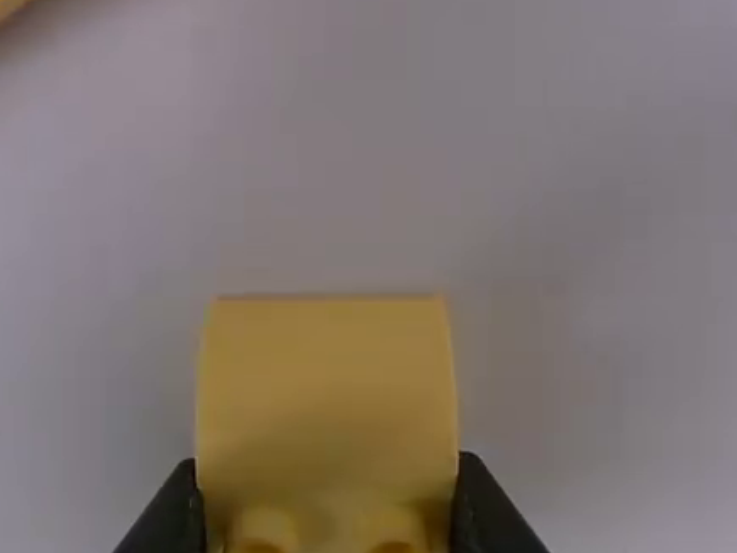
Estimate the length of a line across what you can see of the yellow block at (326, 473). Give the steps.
True size ≈ 3.1 cm
Edge pixels: (199, 473), (454, 473)
Apparent size = 454 − 199 = 255 px
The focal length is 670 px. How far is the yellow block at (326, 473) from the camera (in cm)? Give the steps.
Depth = focal length × true size ÷ apparent size = 670 × 3.1 ÷ 255 = 8.1 cm
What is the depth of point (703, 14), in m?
0.076
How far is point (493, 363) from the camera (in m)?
0.095
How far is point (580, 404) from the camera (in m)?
0.098
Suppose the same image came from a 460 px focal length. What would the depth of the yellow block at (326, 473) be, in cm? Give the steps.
Depth = focal length × true size ÷ apparent size = 460 × 3.1 ÷ 255 = 5.6 cm
